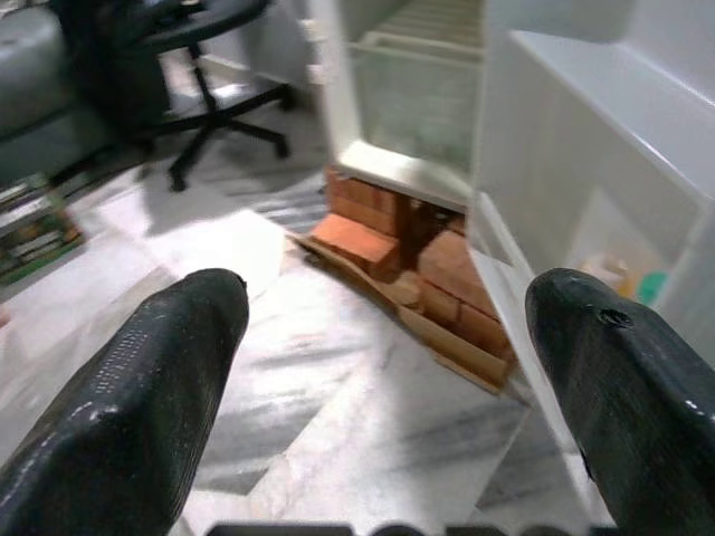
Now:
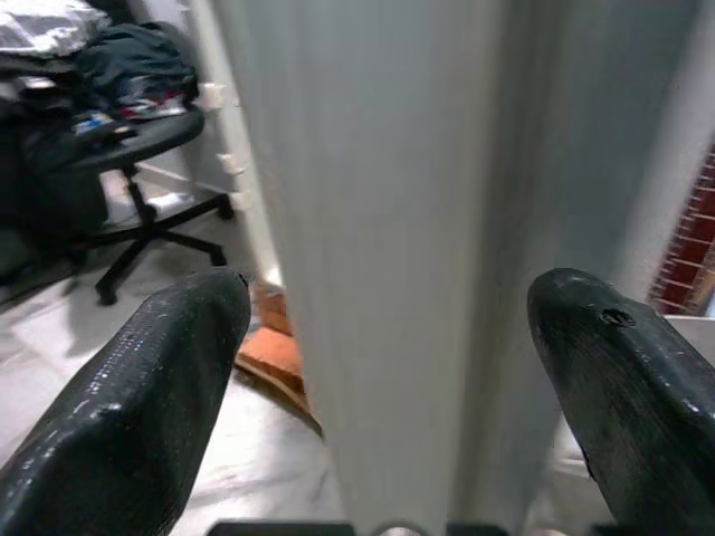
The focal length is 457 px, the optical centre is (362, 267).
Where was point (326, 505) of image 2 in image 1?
[394, 372]
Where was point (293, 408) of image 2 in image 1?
[361, 288]
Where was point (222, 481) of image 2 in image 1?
[297, 348]
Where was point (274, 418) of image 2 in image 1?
[343, 297]
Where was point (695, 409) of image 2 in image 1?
on the gripper
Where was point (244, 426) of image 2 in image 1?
[315, 302]
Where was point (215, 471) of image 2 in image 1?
[289, 340]
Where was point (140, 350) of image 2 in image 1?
on the gripper
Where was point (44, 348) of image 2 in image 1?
[126, 228]
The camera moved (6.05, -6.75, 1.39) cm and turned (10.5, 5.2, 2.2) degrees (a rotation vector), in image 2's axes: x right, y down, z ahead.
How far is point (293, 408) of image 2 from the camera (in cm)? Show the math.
Same point in image 1: (361, 288)
Lens distortion: small
With the camera's turn undone = (361, 288) rotated by (-10.5, -5.2, -2.2) degrees = (321, 375)
Disparity in y = 375 - 408 = -33 px
Pixels from centre = 375 - 267 = 108 px
Depth = (focal length * move down - pixels from centre * move ahead) / disparity = (457 * (-6.75) - 108 * 1.39) / (-33) = (-3084.75 - 150.12) / (-33) = -3234.87 / (-33) = 98.0 cm
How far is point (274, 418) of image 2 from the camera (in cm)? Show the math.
Same point in image 1: (343, 297)
Lens distortion: small
With the camera's turn undone = (343, 297) rotated by (-10.5, -5.2, -2.2) degrees = (303, 385)
Disparity in y = 385 - 418 = -33 px
Pixels from centre = 385 - 267 = 118 px
Depth = (focal length * move down - pixels from centre * move ahead) / disparity = (457 * (-6.75) - 118 * 1.39) / (-33) = (-3084.75 - 164.02) / (-33) = -3248.77 / (-33) = 98.4 cm
